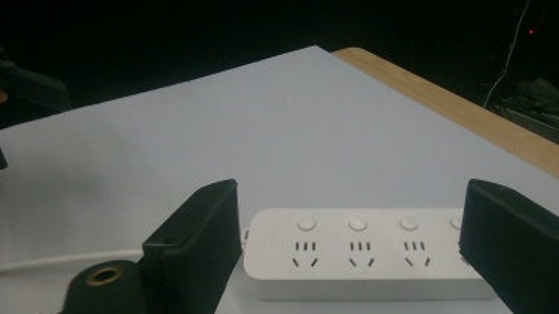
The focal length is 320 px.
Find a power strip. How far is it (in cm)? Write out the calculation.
Position in the image: (357, 258)
Edge pixels: (370, 209), (370, 298)
Apparent size = 298 − 209 = 89 px
Physical size ≈ 7.1 cm
Distance = focal length × physical size / apparent size = 320 × 7.1 / 89 = 25.5 cm
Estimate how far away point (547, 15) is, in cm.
171.4
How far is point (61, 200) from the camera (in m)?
0.321
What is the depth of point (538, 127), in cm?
167.1
